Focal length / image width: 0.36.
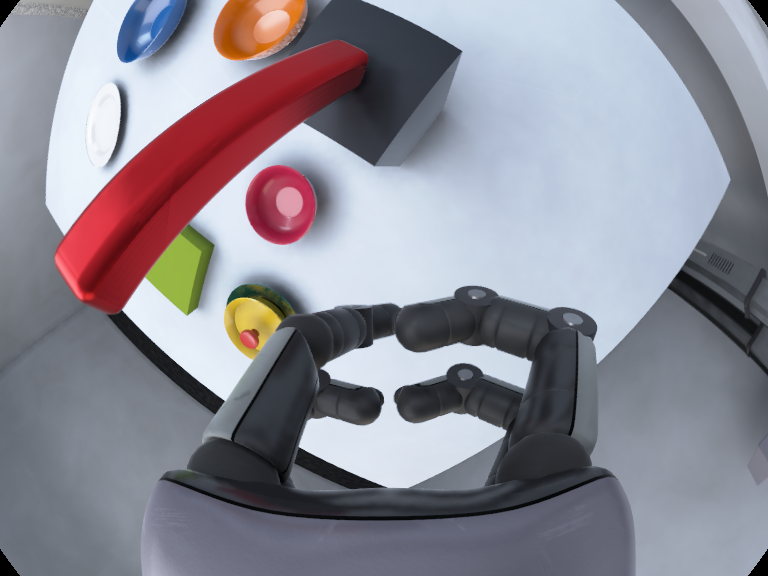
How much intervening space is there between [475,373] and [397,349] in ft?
1.051

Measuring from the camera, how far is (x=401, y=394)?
104mm

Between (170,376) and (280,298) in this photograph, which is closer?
(280,298)

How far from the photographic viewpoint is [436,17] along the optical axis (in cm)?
22.1

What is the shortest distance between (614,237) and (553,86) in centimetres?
22.2

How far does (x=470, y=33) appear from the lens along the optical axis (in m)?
0.225

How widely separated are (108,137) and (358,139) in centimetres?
63.4

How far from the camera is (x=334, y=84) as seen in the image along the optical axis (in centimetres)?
10.1

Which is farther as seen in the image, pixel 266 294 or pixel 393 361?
pixel 393 361

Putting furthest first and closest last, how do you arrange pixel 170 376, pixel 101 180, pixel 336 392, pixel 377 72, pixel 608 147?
1. pixel 170 376
2. pixel 101 180
3. pixel 608 147
4. pixel 377 72
5. pixel 336 392

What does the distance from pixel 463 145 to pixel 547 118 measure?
4.64 inches

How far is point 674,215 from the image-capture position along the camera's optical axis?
259mm

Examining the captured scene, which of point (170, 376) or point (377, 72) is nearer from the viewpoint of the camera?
point (377, 72)

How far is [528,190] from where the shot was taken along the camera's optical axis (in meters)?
0.299

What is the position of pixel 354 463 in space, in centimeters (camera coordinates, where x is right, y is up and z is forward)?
(-7.3, -43.2, 59.3)

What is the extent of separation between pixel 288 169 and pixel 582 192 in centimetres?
37.0

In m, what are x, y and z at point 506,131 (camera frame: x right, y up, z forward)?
(0.145, 0.186, 0.274)

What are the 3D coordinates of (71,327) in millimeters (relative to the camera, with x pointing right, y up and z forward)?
(-2809, -355, 1351)

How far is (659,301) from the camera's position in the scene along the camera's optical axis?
96.7 centimetres

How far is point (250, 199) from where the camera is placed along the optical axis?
31.9cm

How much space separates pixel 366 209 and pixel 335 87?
236mm

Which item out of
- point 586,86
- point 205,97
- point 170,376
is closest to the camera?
point 586,86

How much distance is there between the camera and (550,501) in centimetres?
2.4
